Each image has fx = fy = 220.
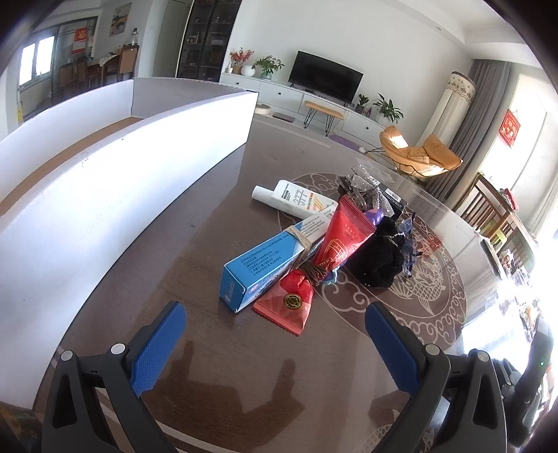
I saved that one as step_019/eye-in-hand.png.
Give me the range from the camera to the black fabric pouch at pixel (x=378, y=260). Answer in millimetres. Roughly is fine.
Seen from the camera, the black fabric pouch at pixel (x=378, y=260) lies at a depth of 209 millimeters.
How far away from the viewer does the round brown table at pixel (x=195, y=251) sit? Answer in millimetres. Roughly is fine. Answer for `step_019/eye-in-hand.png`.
Along the camera's viewing axis, the round brown table at pixel (x=195, y=251) is 191 millimeters out.
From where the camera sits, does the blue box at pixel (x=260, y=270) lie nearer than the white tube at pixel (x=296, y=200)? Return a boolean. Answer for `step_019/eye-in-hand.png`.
true
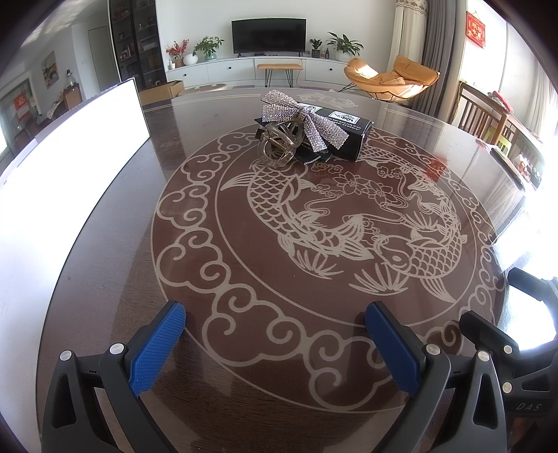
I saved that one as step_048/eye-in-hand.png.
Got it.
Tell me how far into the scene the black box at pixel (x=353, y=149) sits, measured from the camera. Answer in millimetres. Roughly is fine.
The camera depth at the black box at pixel (x=353, y=149) is 187 millimeters.
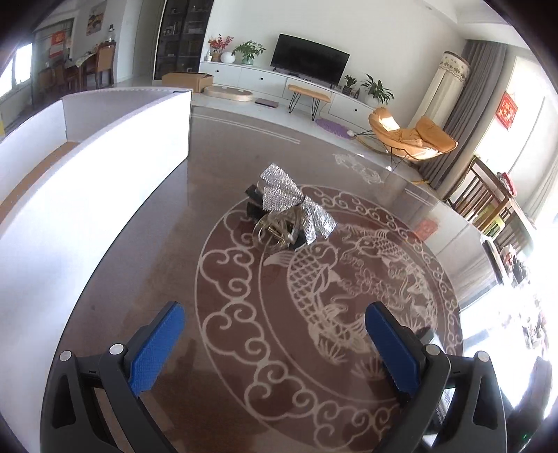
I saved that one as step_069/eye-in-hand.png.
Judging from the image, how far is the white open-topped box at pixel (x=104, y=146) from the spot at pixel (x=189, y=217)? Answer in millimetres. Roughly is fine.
The actual distance between the white open-topped box at pixel (x=104, y=146) and the spot at pixel (x=189, y=217) is close to 109 millimeters.
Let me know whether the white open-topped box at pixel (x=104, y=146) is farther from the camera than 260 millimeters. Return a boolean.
false
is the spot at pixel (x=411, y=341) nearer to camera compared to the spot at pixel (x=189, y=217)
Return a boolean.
true
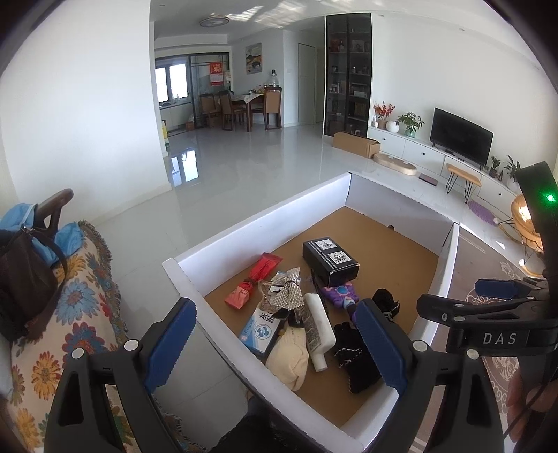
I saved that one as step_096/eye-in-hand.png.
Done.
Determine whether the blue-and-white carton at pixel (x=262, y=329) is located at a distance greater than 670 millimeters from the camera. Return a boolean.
false
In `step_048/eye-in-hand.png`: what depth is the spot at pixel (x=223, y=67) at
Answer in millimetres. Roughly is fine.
The spot at pixel (x=223, y=67) has a depth from the camera of 1920 millimeters.
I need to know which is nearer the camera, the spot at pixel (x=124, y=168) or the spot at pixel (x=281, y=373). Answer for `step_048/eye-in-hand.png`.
Of the spot at pixel (x=124, y=168) and the spot at pixel (x=281, y=373), nearest the camera position is the spot at pixel (x=281, y=373).
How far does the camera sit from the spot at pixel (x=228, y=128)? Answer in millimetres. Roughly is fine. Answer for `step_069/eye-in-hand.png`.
The distance between the camera and the spot at pixel (x=228, y=128) comes out to 346 millimeters.
